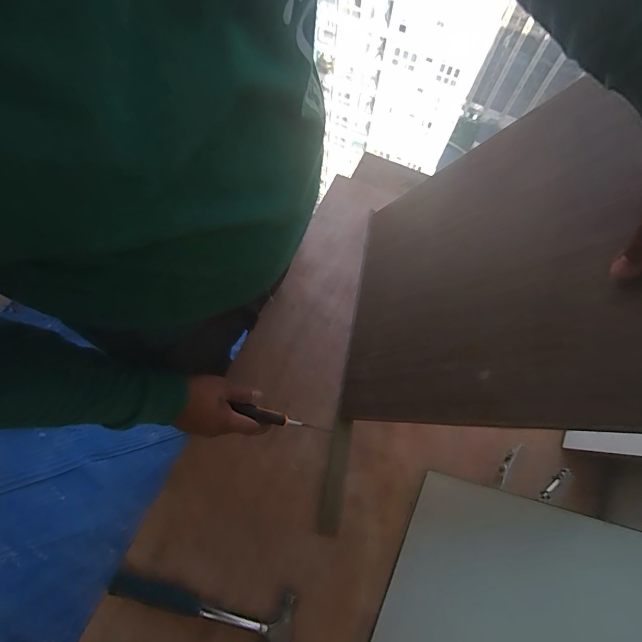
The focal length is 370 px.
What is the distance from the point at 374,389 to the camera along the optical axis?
0.551 meters

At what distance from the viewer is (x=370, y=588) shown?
0.507 meters

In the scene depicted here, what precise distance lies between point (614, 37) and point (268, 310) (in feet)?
1.740

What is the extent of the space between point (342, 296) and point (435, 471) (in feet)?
1.065

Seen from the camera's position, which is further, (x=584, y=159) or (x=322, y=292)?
(x=322, y=292)

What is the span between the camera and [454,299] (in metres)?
0.491

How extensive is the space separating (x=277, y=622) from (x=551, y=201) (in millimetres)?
619

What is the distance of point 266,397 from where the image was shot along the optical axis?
1.950 ft

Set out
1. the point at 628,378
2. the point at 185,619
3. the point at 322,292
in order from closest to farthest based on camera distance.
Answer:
the point at 628,378, the point at 185,619, the point at 322,292

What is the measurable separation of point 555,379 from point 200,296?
0.348 m

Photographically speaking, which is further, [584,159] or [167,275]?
[584,159]

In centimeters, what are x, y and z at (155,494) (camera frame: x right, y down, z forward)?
(-49.3, 51.5, 109.2)

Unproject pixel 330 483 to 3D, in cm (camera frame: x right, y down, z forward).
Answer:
(1.5, 24.8, 55.9)

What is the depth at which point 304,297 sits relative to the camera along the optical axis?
2.189ft

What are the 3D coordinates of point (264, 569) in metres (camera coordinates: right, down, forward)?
(-0.079, 0.347, 0.514)

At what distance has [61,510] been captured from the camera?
1.050 meters

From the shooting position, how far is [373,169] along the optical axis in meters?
0.775

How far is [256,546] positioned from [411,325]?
0.388 m

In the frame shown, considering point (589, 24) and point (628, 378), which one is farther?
point (628, 378)

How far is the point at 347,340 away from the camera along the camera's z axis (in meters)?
0.638

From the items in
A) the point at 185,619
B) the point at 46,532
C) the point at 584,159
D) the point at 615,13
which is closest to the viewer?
the point at 615,13

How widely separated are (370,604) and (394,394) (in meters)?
0.285

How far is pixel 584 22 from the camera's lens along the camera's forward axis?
0.862ft
